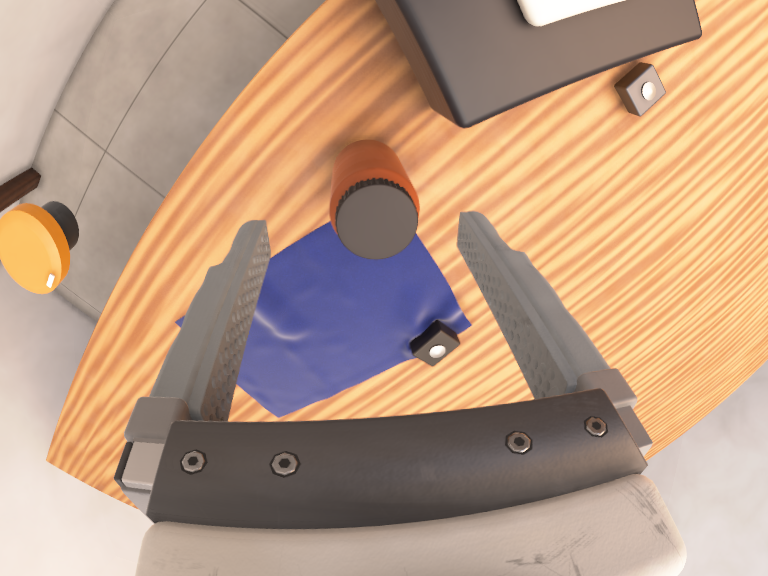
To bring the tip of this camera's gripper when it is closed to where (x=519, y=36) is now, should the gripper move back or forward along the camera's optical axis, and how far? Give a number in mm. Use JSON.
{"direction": "forward", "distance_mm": 59}

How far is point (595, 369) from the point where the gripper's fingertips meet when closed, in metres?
0.11

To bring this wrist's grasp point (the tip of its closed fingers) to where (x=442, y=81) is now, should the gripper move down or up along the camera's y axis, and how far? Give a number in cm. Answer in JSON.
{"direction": "up", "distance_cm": 11.7}

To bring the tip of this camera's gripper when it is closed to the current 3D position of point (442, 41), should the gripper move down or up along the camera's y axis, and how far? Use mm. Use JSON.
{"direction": "up", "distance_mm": 139}

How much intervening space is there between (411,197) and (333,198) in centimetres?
5.4

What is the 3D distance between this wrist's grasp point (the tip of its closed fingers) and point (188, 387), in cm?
10.4

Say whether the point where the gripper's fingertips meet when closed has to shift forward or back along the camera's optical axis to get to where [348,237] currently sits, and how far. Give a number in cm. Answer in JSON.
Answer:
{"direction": "forward", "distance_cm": 10.1}

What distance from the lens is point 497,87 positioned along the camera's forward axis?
246mm

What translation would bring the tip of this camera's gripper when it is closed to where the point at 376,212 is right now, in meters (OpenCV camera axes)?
(0.003, -0.026, 0.093)

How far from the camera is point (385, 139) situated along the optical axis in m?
0.36

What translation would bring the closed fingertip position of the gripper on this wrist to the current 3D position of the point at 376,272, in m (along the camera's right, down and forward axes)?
(0.000, 0.007, 0.270)

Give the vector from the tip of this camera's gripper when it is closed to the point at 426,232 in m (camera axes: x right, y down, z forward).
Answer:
(0.053, -0.035, 0.250)

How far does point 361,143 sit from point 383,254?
0.403ft

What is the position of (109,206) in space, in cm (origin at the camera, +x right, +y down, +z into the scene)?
(-89.2, -26.5, 105.8)

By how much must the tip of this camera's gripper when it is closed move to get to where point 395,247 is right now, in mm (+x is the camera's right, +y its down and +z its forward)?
(16, -4, 108)

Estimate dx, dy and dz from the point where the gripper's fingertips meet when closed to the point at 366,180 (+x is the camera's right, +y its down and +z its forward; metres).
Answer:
(-0.003, -0.048, 0.093)

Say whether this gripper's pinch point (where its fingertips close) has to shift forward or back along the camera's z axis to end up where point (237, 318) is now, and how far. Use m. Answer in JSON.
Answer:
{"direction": "back", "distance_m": 0.056}

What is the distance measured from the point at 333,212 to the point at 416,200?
0.06m

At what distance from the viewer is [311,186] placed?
37.5 centimetres

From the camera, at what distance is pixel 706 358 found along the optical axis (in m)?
0.63
